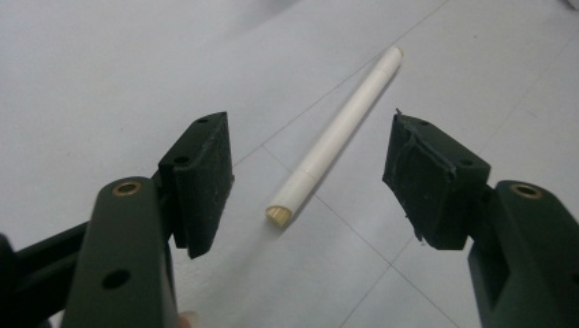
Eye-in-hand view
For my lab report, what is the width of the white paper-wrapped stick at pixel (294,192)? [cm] 1.2 centimeters
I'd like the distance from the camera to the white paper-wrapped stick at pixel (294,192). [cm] 14.6 centimeters
